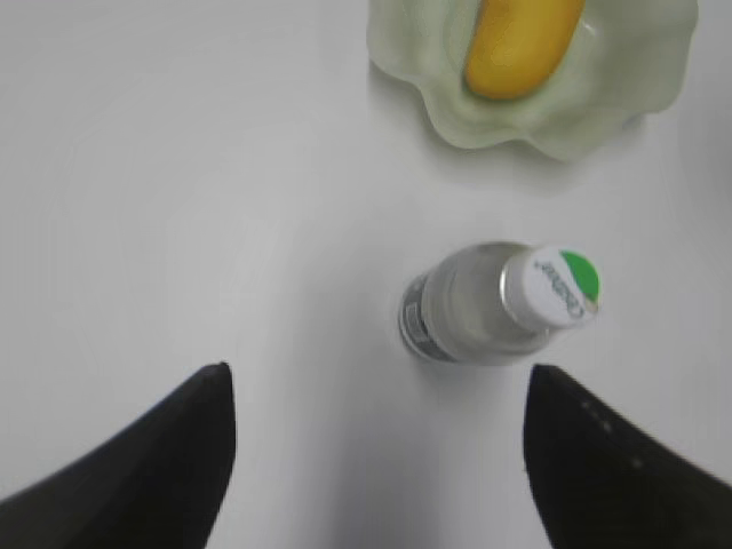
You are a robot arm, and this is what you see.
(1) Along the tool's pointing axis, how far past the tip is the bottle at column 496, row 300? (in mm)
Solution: Approx. 105 mm.
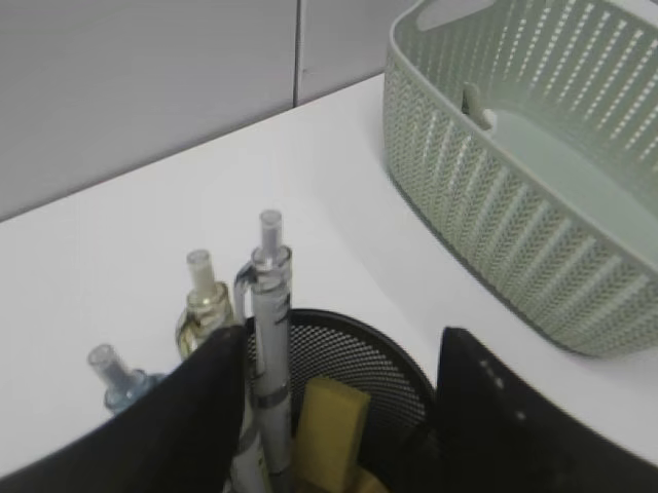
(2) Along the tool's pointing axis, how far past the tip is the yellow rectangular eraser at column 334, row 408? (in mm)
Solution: Approx. 33 mm.
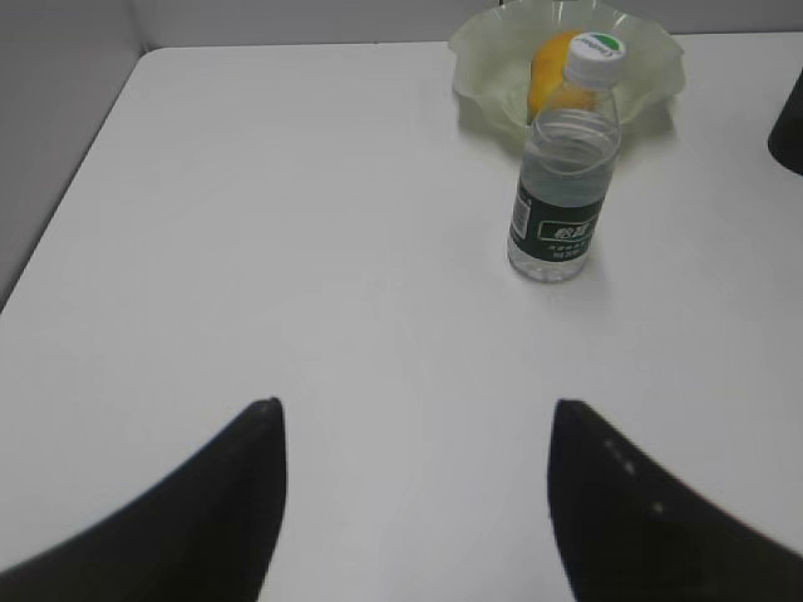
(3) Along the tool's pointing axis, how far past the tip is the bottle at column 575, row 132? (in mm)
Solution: Approx. 270 mm.
